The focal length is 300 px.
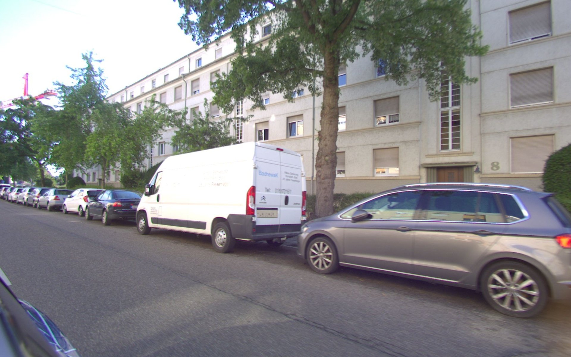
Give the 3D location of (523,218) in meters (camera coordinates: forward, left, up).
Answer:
(3.57, -2.92, -0.48)

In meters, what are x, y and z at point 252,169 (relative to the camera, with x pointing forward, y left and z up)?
(6.24, 0.59, 0.16)

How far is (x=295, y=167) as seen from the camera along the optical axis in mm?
7418

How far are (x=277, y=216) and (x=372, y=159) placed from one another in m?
13.2

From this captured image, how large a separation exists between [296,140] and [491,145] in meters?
12.2

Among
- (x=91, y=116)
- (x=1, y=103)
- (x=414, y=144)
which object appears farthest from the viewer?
(x=1, y=103)

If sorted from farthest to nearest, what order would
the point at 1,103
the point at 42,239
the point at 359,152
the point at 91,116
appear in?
1. the point at 1,103
2. the point at 91,116
3. the point at 359,152
4. the point at 42,239

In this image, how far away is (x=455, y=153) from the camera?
1551 cm

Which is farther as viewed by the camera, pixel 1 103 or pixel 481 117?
pixel 1 103

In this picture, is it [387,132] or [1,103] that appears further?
[1,103]

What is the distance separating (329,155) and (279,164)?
442 centimetres

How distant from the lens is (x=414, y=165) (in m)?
16.8

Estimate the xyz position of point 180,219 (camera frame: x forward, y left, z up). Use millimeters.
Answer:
(7806, 2632, -1065)

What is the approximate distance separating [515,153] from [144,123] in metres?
27.3

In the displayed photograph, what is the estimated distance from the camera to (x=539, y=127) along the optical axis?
13.3 m

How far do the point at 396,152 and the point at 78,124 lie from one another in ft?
87.4

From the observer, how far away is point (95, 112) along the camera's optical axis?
22559 mm

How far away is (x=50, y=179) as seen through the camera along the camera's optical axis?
67369 millimetres

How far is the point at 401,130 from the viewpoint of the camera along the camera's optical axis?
57.0ft

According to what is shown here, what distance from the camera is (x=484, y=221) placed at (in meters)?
3.73

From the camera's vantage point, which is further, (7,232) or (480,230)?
(7,232)

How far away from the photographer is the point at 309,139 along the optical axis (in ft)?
71.1

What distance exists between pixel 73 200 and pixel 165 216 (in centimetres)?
1141
